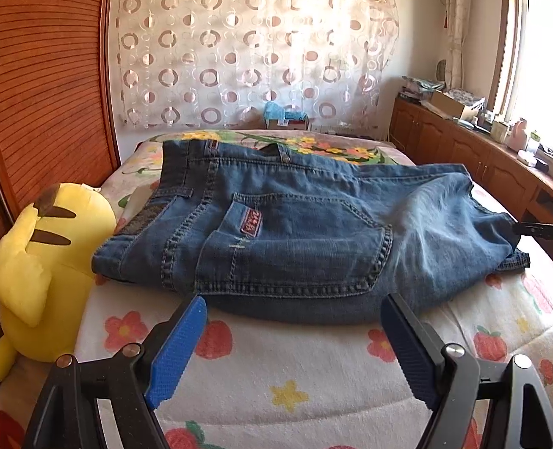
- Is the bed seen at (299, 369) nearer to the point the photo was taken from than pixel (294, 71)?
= Yes.
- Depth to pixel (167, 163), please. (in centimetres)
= 32.0
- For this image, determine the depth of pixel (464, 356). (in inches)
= 2.3
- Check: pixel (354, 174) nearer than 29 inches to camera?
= Yes.
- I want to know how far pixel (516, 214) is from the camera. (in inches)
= 37.2
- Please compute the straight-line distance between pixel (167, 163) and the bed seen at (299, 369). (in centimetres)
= 28.7
